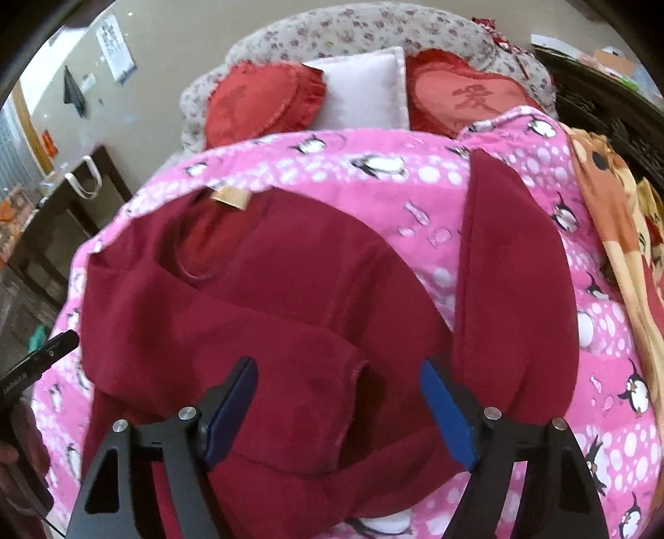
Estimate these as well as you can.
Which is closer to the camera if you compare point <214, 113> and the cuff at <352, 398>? the cuff at <352, 398>
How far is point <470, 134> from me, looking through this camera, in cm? 31.7 cm
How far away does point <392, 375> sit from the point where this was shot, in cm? 13.3 cm
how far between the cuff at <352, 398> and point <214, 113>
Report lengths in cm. 79.9 cm
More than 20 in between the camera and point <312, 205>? no
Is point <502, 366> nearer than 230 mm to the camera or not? yes
